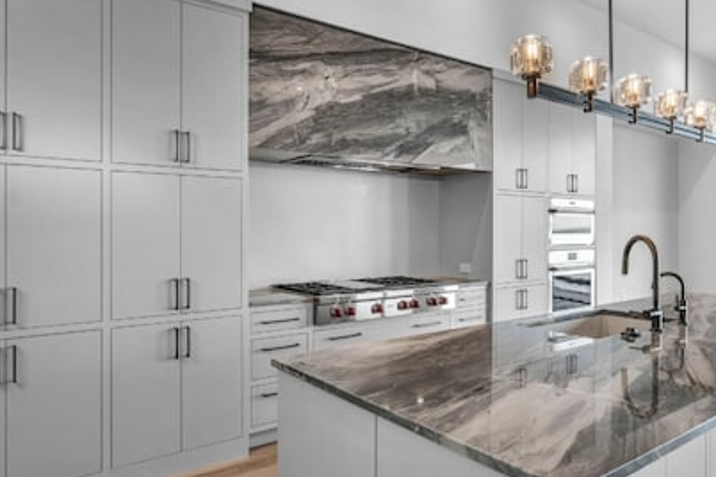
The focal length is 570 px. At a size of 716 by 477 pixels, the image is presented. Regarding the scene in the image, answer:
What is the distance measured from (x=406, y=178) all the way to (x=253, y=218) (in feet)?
4.41

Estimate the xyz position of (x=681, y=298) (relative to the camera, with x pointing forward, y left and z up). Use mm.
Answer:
(2539, -1513, -280)

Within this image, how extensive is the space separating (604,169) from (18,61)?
462cm

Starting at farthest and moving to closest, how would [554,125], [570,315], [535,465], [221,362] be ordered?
1. [554,125]
2. [221,362]
3. [570,315]
4. [535,465]

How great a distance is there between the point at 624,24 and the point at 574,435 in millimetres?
5465

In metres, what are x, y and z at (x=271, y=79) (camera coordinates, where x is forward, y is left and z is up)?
(3.31, 0.49, 0.92)

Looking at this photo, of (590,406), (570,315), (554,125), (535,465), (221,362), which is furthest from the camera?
(554,125)

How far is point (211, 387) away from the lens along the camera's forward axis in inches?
122

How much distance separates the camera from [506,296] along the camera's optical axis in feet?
14.3

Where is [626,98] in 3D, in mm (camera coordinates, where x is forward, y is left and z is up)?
(2922, -1442, 751)

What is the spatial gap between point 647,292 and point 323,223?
4.84m

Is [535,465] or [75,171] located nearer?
[535,465]

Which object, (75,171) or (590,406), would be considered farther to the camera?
(75,171)

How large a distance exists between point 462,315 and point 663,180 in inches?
176

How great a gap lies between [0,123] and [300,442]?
193cm

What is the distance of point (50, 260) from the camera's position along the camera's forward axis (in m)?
2.69

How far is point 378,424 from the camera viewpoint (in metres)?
1.43

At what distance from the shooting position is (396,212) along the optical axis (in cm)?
451

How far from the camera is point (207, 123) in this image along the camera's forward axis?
10.1ft

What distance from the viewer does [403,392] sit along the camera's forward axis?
1.50 m

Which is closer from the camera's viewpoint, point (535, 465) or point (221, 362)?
point (535, 465)

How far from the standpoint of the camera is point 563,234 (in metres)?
4.76

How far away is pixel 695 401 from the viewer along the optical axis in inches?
53.4
